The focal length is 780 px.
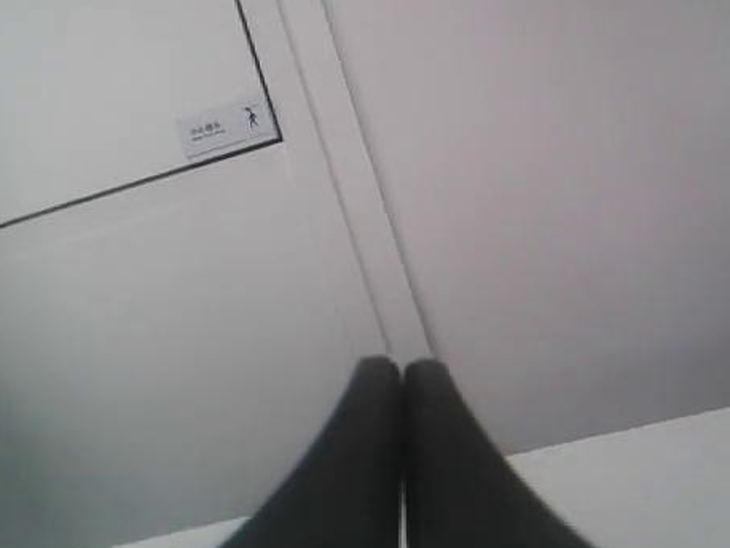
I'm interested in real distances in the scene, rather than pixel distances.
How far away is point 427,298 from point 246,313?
240 mm

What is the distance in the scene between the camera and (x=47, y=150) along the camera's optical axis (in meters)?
1.049

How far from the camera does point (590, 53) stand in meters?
0.930

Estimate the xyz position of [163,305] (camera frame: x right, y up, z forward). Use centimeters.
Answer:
(-26.8, -4.0, 106.9)

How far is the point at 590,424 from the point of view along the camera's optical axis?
1.036 m

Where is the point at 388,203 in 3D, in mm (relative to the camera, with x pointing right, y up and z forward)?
(30, 91, 1004)

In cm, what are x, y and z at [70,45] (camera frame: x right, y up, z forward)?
(-37.9, 29.6, 101.6)

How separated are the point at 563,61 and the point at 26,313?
0.785 m

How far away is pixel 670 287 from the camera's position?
3.228 feet

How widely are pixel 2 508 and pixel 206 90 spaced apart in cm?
67.1

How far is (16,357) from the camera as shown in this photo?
1.120 m

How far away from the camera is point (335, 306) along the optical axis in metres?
1.034

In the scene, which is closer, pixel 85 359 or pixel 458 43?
pixel 458 43

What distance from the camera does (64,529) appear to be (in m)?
1.170

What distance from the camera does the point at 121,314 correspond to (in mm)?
1081

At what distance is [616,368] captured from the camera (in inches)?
39.97

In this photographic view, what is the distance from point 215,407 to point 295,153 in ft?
1.186

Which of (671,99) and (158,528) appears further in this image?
(158,528)

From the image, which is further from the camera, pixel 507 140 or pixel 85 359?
pixel 85 359

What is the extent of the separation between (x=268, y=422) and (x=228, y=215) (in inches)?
11.17

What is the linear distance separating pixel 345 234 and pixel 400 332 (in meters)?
0.146
